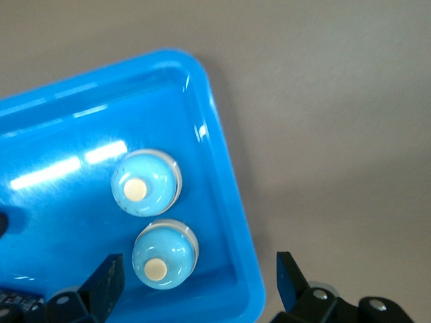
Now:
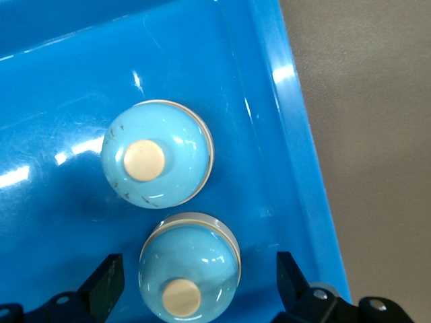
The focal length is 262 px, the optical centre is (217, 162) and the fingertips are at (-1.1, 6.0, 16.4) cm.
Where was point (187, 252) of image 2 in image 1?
[161, 243]
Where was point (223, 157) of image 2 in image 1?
[188, 183]
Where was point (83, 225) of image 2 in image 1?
[99, 225]
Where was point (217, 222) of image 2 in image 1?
[182, 225]
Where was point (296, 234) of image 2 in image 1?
[228, 233]
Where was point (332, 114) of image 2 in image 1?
[256, 157]
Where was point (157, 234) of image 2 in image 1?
[144, 232]
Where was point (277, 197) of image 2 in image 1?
[218, 209]
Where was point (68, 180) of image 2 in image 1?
[90, 197]
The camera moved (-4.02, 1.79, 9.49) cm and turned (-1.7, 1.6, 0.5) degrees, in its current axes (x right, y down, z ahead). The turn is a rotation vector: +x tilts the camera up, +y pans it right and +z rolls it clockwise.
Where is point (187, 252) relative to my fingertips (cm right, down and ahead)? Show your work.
Same point in image 1: (161, 243)
Lens distortion: small
Without the rotation = (161, 243) rotated by (1.7, -1.6, -0.5) degrees = (155, 236)
Parallax in x = 155 - 187 = -32 px
Pixels from centre = 155 - 217 = -62 px
Depth = (focal length * move right - pixels from centre * move ahead) / parallax = (262 * (-4.02) - (-62) * 9.49) / (-32) = (-1053.24 - (-588.38)) / (-32) = -464.86 / (-32) = 14.5 cm
Right of the camera = (x - centre x) * depth / focal length = (187 - 217) * 14.5 / 262 = -1.7 cm
Down from the camera = (y - centre y) * depth / focal length = (252 - 162) * 14.5 / 262 = 5.0 cm
Offset = (right, down, depth) - fingertips = (-1.7, 5.0, 14.5) - (-1.1, 6.0, 16.4) = (-0.6, -1.0, -1.9) cm
Between the fingers? maybe
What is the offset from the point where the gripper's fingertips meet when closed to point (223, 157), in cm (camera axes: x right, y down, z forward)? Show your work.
Same point in image 1: (188, 183)
Lens distortion: small
Without the rotation = (188, 183) rotated by (1.7, -1.6, -0.5) degrees = (181, 176)
Parallax in x = 181 - 223 = -42 px
Pixels from centre = 181 - 217 = -36 px
Depth = (focal length * move right - pixels from centre * move ahead) / parallax = (262 * (-4.02) - (-36) * 9.49) / (-42) = (-1053.24 - (-341.64)) / (-42) = -711.6 / (-42) = 16.9 cm
Right of the camera = (x - centre x) * depth / focal length = (223 - 217) * 16.9 / 262 = 0.4 cm
Down from the camera = (y - centre y) * depth / focal length = (157 - 162) * 16.9 / 262 = -0.3 cm
Offset = (right, down, depth) - fingertips = (0.4, -0.3, 16.9) - (-1.1, 6.0, 16.4) = (1.5, -6.3, 0.5) cm
Between the fingers? no
